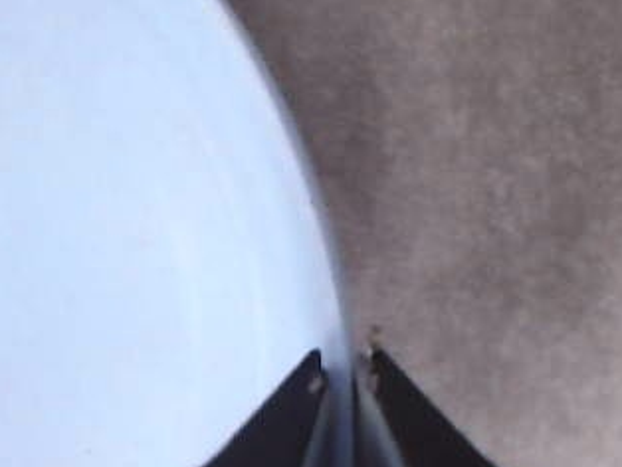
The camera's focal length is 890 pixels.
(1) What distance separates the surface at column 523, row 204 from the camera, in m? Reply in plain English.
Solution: The depth of the surface at column 523, row 204 is 0.246m.
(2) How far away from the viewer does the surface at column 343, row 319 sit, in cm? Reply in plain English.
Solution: Measured from the camera, the surface at column 343, row 319 is 12.4cm away.
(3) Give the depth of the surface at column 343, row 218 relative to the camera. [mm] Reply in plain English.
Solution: Along the camera's viewing axis, the surface at column 343, row 218 is 273mm out.
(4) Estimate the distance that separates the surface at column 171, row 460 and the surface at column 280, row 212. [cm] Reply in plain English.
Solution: The surface at column 280, row 212 lies at a distance from the surface at column 171, row 460 of about 5.6cm.
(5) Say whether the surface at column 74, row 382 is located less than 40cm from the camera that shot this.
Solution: Yes
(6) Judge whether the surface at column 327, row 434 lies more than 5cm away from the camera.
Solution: Yes
